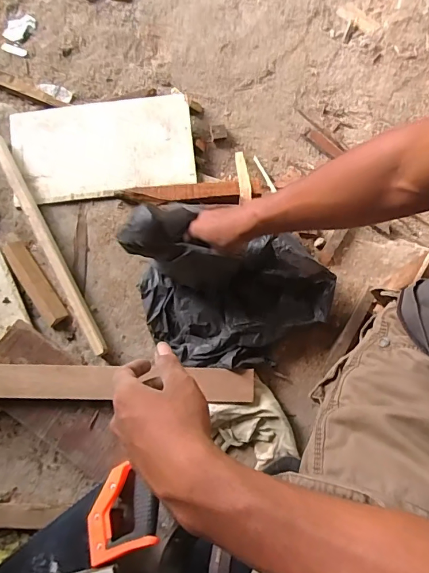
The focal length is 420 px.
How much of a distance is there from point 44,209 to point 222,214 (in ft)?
1.25

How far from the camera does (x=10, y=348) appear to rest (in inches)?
28.15

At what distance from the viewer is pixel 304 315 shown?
27.37 inches

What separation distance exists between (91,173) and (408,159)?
60.6cm

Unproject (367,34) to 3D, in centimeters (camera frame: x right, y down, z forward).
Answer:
(33.1, -54.5, 85.9)

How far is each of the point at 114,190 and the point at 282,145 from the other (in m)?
0.34

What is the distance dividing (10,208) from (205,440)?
0.68m

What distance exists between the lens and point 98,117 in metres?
0.81

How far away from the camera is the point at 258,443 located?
2.221 feet

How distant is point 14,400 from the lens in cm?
68.5

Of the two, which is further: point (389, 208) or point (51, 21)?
point (51, 21)

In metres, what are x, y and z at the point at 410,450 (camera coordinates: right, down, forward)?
(0.146, 0.121, 0.304)

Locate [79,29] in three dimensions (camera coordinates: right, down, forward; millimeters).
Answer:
(-285, -548, 899)

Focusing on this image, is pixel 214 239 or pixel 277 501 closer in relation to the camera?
pixel 277 501

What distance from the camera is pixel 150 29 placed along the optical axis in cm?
88.9

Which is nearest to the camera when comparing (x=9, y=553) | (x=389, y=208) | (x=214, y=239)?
(x=389, y=208)

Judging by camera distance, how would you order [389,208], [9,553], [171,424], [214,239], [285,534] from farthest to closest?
1. [9,553]
2. [214,239]
3. [389,208]
4. [171,424]
5. [285,534]

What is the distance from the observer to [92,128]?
803mm

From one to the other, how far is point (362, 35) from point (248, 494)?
94.7 cm

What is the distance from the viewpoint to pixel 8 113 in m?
0.84

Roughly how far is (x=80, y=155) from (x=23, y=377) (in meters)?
0.40

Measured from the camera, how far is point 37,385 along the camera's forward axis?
0.68 meters

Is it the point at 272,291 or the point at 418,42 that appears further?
the point at 418,42
